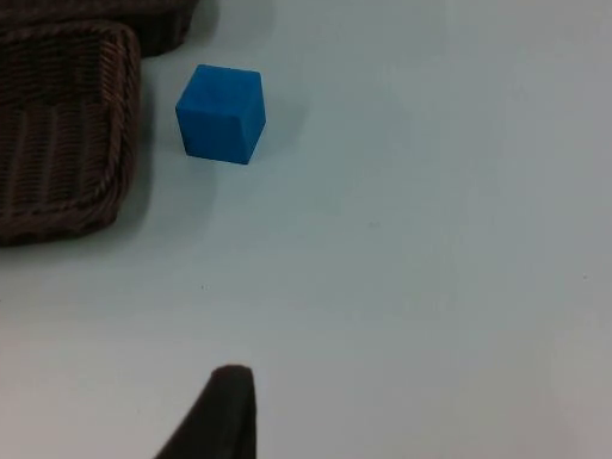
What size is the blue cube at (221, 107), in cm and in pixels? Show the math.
Real span ≈ 6.7 cm
Edges: (215, 159), (227, 68)
Span in the image = √((227 - 215)² + (159 - 68)²) = 92 px
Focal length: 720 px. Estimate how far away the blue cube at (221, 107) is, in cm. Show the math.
Depth = focal length · real span / span in the image = 720 · 6.7 / 92 = 52.4 cm
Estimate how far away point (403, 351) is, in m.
0.430
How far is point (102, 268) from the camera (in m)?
0.486
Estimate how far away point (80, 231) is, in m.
0.482
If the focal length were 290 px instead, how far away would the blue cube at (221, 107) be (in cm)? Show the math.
Depth = focal length · real span / span in the image = 290 · 6.7 / 92 = 21.1 cm
